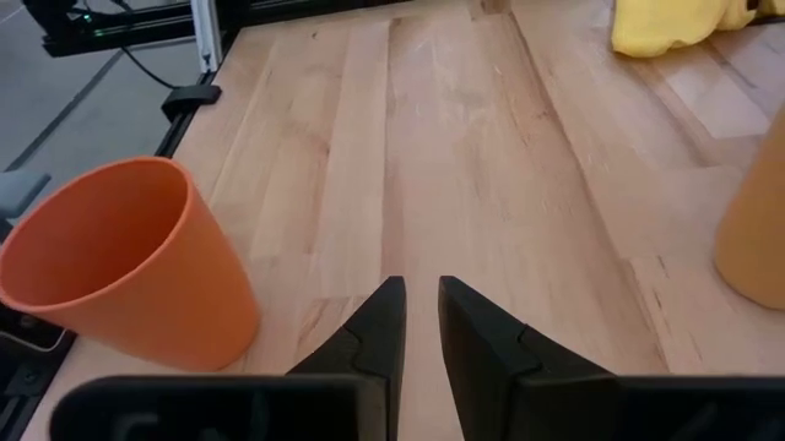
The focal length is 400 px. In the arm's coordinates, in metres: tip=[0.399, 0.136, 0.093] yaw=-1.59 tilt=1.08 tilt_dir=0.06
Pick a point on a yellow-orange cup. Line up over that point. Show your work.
Yellow-orange cup: pixel (754, 239)
Spot straight below the gripper: (445, 407)
Error right in the picture ≈ 0.145 m
Error up in the picture ≈ 0.054 m
Picture right, in the arm's axes = (cos(yaw), sin(yaw)) = (cos(-1.59), sin(-1.59)) = (-0.019, -1.000)
Picture up, in the arm's axes = (-sin(yaw), cos(yaw)) = (1.000, -0.019)
Move = error right × picture right + error up × picture up = 0.145 × (-0.019, -1.000) + 0.054 × (1.000, -0.019) = (0.051, -0.146) m
Goal = tip + move = (0.399, 0.136) + (0.051, -0.146) = (0.450, -0.010) m
Distance to move = √(0.051² + (-0.146)²) = 0.155 m
Lined up already (within 0.02 m)? 0.155 ≥ 0.02, so no
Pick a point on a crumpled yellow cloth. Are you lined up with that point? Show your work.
Crumpled yellow cloth: pixel (681, 25)
Spot straight below the gripper: (445, 407)
Error right in the picture ≈ 0.228 m
Error up in the picture ≈ 0.292 m
Picture right, in the arm's axes = (cos(yaw), sin(yaw)) = (cos(-1.59), sin(-1.59)) = (-0.019, -1.000)
Picture up, in the arm's axes = (-sin(yaw), cos(yaw)) = (1.000, -0.019)
Move = error right × picture right + error up × picture up = 0.228 × (-0.019, -1.000) + 0.292 × (1.000, -0.019) = (0.288, -0.234) m
Goal = tip + move = (0.399, 0.136) + (0.288, -0.234) = (0.687, -0.098) m
Distance to move = √(0.288² + (-0.234)²) = 0.371 m
Lined up (within 0.02 m)? 0.371 ≥ 0.02, so no
